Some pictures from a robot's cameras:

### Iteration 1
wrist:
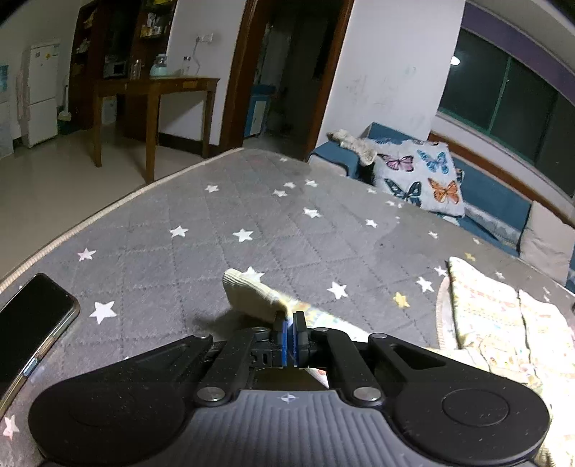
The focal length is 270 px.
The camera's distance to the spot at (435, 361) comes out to 0.07 meters.
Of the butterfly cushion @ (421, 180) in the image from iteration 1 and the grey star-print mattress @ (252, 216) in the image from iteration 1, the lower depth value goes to the grey star-print mattress.
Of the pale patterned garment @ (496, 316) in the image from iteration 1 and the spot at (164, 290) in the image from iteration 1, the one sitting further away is the pale patterned garment @ (496, 316) in the image from iteration 1.

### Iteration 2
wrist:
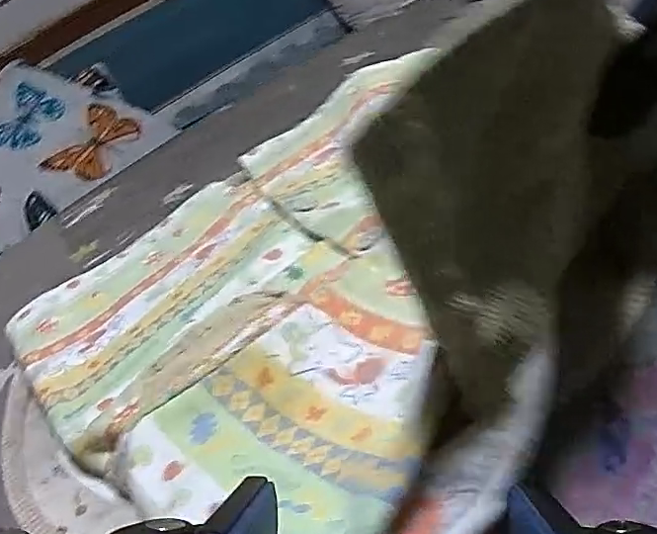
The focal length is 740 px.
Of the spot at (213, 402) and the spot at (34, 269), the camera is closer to the spot at (213, 402).
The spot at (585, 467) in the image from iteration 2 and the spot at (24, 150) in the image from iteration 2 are 1.56 meters apart.
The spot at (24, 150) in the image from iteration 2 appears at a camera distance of 1.51 meters.
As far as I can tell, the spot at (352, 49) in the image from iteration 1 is 1.45 meters from the camera.
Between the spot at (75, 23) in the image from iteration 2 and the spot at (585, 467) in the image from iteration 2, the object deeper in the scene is the spot at (75, 23) in the image from iteration 2.
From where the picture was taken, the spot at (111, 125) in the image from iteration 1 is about 2.89 meters away.
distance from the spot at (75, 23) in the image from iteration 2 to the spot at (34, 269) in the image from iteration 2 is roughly 1.81 meters
